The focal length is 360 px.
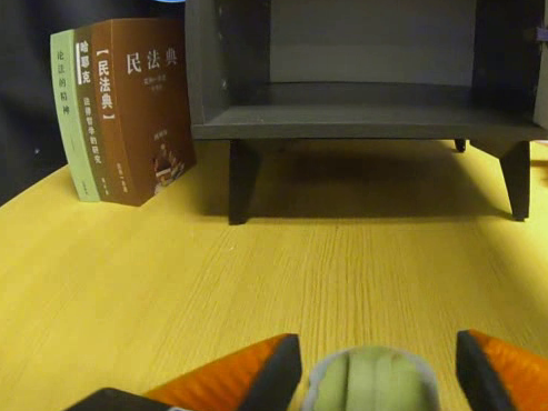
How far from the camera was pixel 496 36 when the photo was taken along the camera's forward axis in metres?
0.361

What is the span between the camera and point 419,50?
0.485 m

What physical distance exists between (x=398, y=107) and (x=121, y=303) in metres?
0.370

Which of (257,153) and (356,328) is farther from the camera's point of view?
(257,153)

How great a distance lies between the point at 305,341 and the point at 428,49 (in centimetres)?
51.4

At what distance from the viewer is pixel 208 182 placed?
53.8cm

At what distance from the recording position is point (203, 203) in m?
0.472

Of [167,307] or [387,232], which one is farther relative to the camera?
[387,232]

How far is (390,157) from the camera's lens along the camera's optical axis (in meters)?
0.559

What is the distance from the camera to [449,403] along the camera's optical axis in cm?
17.4

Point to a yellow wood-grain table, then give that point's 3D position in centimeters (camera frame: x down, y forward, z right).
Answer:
(358,269), at (6.8, 31.9, 7.6)

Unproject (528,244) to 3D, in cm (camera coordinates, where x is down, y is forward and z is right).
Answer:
(5.5, 30.2, 26.2)

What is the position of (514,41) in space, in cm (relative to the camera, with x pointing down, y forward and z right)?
(-22.5, 30.9, 27.5)

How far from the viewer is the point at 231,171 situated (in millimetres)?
394

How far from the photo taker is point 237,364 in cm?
12.4

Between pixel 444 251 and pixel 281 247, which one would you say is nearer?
pixel 444 251

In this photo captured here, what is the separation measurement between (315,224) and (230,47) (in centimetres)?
25.4

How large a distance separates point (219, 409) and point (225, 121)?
307 millimetres
